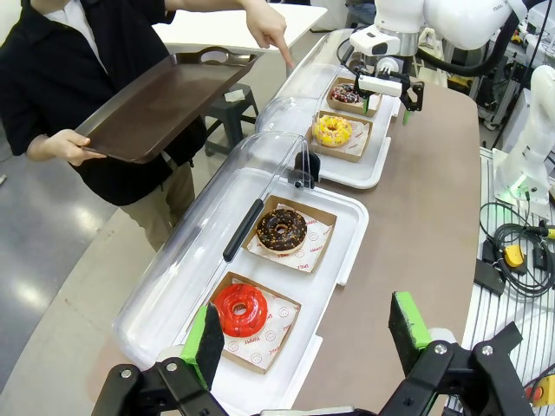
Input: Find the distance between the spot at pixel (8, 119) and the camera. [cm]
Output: 44.6 centimeters
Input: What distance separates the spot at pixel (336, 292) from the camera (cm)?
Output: 55.0 centimeters
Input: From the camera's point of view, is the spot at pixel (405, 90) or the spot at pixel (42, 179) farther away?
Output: the spot at pixel (42, 179)
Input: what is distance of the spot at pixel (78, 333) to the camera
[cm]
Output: 135.6 centimeters
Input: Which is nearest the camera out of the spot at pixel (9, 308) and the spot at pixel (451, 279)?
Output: the spot at pixel (451, 279)
